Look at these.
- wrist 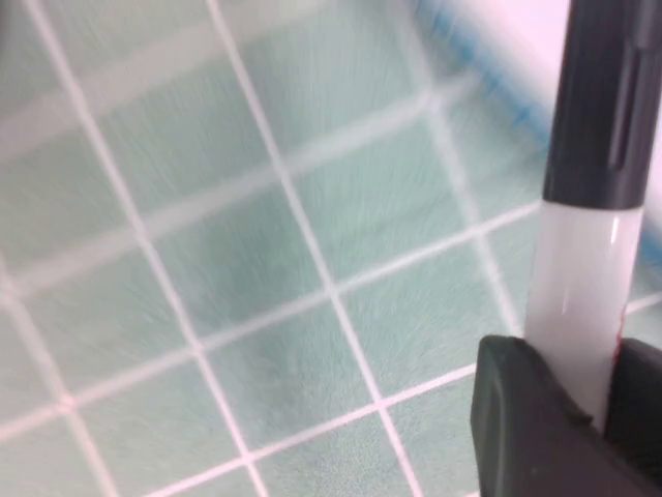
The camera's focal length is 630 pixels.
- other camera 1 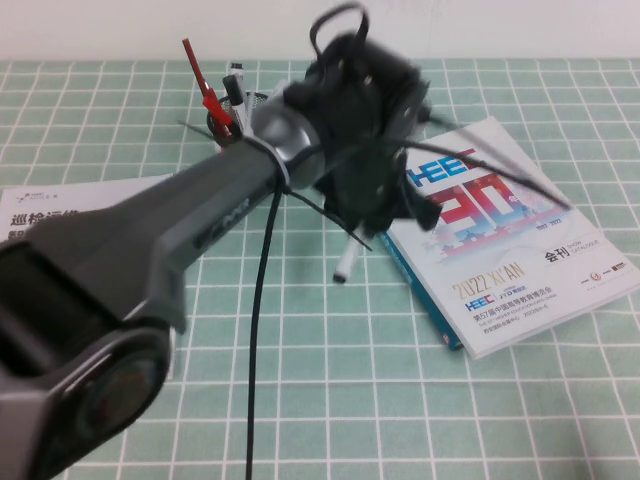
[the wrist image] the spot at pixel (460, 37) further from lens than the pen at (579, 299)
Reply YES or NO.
YES
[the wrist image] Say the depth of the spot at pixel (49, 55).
0.200 m
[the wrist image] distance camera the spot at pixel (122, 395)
0.208 m
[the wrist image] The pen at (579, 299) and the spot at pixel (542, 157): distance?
0.101 m
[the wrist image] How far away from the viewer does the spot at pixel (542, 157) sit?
0.190 m
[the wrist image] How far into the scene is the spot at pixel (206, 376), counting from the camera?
0.206 m
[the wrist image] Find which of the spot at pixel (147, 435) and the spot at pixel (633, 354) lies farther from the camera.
the spot at pixel (147, 435)
